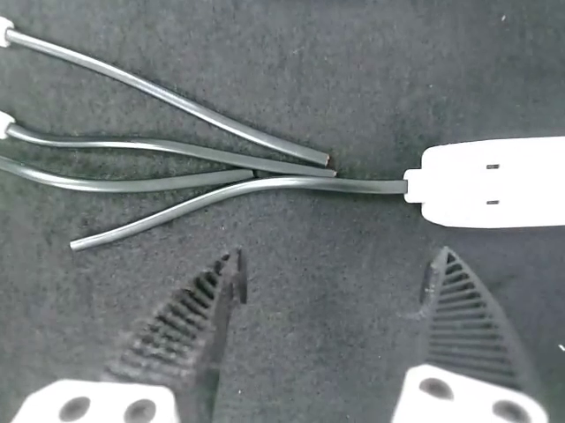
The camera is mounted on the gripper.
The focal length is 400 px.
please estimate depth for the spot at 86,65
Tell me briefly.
Looks like 6.1 inches.

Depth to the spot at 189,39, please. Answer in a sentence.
I'd estimate 5.9 inches.

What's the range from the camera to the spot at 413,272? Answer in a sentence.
I'd say 6.0 inches.

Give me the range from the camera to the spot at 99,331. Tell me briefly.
About 6.5 inches from the camera.

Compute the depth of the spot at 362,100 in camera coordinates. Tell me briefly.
Approximately 5.8 inches.

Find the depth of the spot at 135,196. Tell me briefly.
Approximately 6.2 inches.

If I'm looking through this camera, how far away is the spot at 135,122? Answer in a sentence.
It's about 6.1 inches away.

